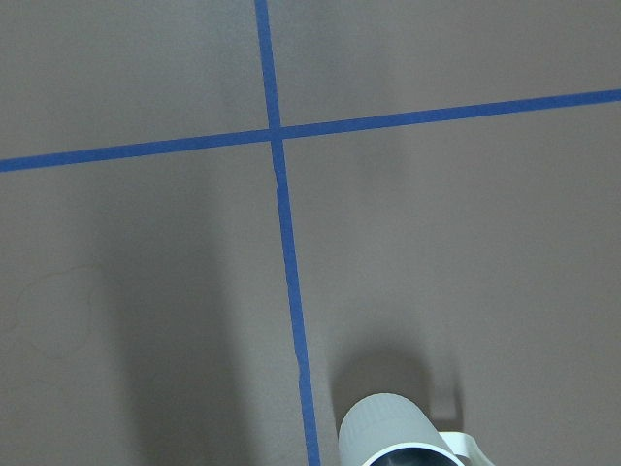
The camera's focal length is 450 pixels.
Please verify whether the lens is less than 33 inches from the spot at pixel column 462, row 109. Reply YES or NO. YES
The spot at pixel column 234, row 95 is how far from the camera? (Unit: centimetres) About 37.0 centimetres
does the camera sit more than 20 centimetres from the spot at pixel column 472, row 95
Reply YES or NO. YES
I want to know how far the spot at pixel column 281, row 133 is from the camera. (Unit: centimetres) About 37.0 centimetres
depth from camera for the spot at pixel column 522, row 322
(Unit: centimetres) About 37.5 centimetres
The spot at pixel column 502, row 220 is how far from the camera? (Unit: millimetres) About 375 millimetres
